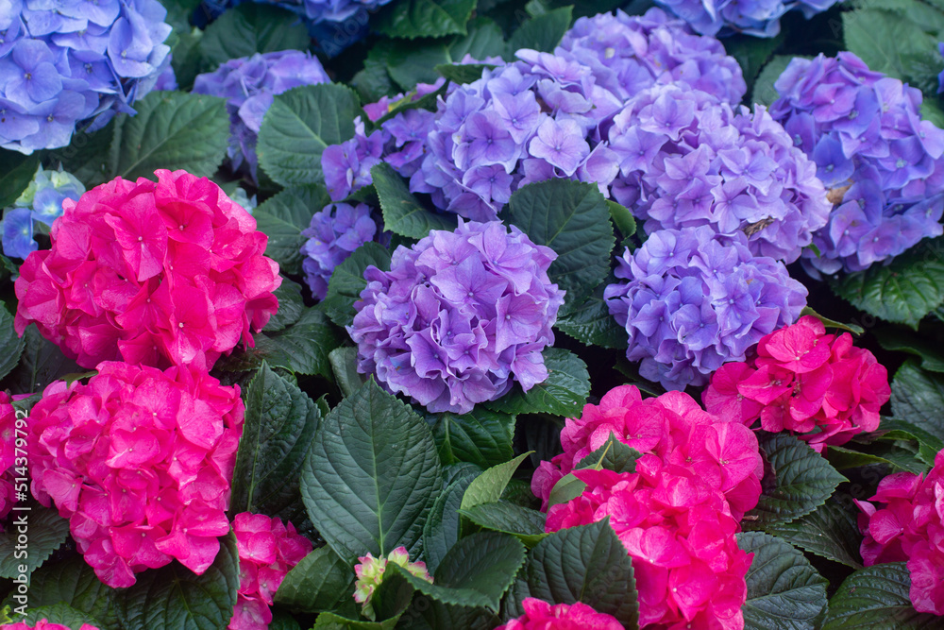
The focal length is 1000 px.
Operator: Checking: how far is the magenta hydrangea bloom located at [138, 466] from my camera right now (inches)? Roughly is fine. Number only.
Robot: 23
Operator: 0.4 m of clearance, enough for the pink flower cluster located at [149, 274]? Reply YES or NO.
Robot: YES
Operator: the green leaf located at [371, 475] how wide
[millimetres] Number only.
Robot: 87
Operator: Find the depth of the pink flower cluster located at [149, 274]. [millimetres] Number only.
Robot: 636
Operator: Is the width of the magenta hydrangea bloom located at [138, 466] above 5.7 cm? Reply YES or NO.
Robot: YES
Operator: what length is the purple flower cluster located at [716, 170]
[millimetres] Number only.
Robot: 187
